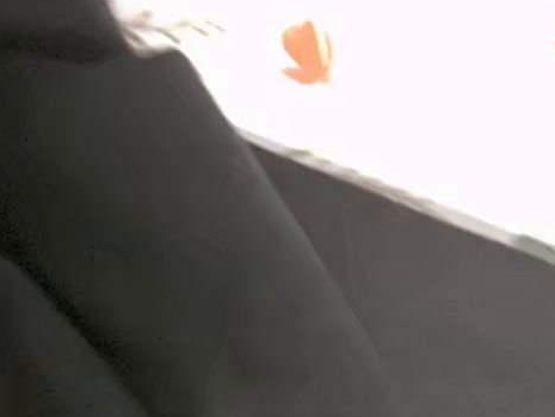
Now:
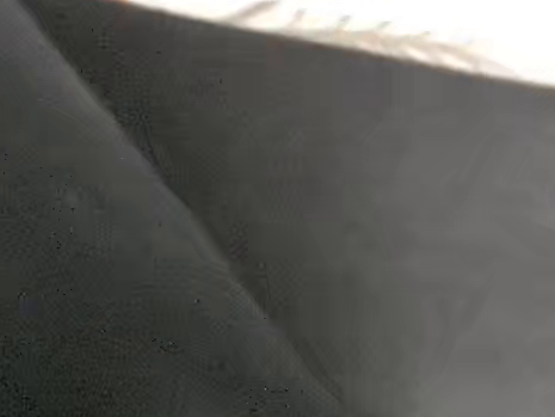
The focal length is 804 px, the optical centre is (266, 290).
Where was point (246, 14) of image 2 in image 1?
[293, 154]
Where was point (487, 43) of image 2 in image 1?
[437, 203]
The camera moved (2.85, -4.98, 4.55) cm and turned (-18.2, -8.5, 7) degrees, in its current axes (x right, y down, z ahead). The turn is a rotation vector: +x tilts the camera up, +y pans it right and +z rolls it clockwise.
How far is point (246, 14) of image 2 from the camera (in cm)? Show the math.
Match in image 1: (293, 154)
Lens distortion: small, but non-square pixels can throw off triangulation
Depth ≈ 12.2 cm
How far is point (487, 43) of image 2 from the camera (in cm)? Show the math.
Match in image 1: (437, 203)
Lens distortion: small, but non-square pixels can throw off triangulation
Depth ≈ 12.9 cm
